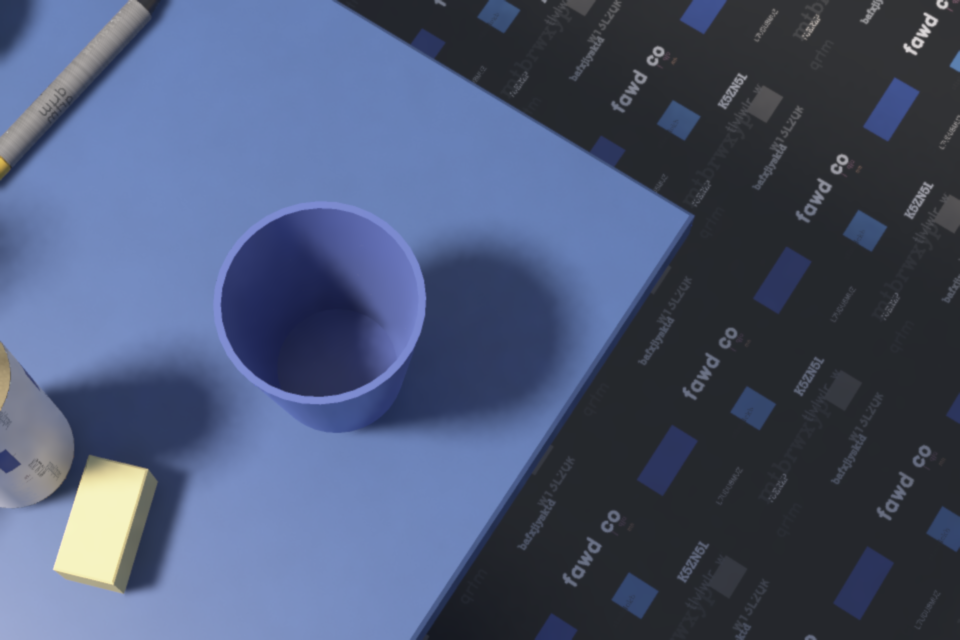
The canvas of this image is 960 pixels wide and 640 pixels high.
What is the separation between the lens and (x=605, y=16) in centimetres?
179.9

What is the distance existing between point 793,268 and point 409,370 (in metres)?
0.879

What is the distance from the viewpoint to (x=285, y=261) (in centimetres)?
85.5

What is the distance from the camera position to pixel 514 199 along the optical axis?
3.060ft

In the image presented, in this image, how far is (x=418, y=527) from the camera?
887 millimetres

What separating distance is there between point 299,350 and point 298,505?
2.83 inches

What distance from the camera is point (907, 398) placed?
5.559ft

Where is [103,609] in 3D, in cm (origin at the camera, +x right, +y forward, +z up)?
(-16.8, 87.7, -12.9)

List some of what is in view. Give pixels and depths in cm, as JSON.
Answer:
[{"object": "cup", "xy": [322, 312], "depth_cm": 91.3}]

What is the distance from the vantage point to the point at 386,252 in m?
0.835

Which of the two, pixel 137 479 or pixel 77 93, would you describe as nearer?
pixel 137 479

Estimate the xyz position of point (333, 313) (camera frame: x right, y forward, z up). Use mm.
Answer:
(-68, 912, 3)

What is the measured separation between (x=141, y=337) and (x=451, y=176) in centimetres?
16.4

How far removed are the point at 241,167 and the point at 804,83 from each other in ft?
3.102

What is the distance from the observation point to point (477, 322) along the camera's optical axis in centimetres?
91.5

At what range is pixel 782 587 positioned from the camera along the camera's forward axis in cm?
164.8

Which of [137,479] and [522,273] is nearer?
[137,479]

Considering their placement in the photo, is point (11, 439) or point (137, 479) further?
point (137, 479)
